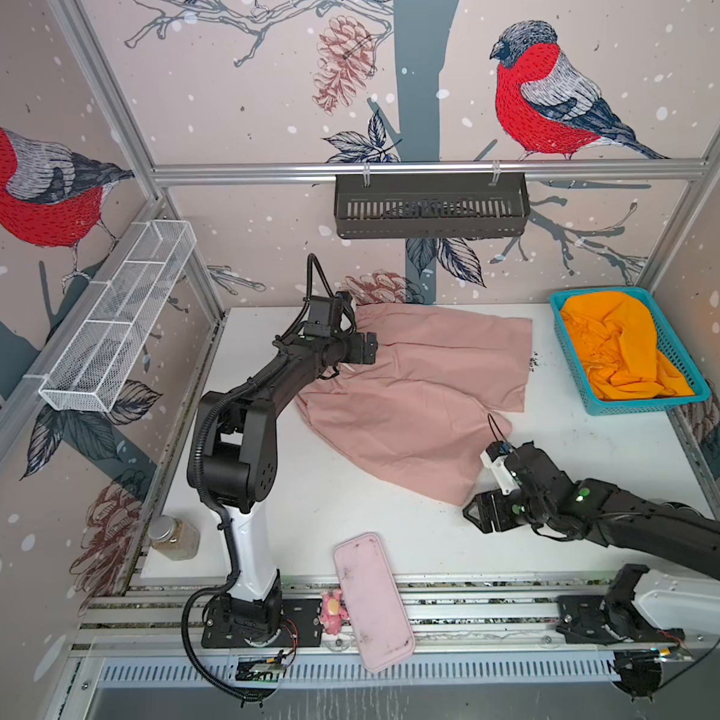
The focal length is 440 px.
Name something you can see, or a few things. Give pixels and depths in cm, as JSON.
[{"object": "teal plastic basket", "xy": [622, 354], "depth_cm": 101.9}, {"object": "orange shorts", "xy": [615, 333], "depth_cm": 105.4}, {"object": "white wire mesh shelf", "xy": [86, 375], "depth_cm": 70.6}, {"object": "pink tray", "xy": [378, 621], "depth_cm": 72.3}, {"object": "aluminium frame crossbar", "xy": [696, 172], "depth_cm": 93.7}, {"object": "small pink toy figure", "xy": [333, 614], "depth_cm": 73.1}]
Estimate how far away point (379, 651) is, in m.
0.698
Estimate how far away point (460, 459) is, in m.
0.896
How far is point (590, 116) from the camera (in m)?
0.882
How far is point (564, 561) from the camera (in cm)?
80.6
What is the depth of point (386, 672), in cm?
70.4
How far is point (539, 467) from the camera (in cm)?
65.4
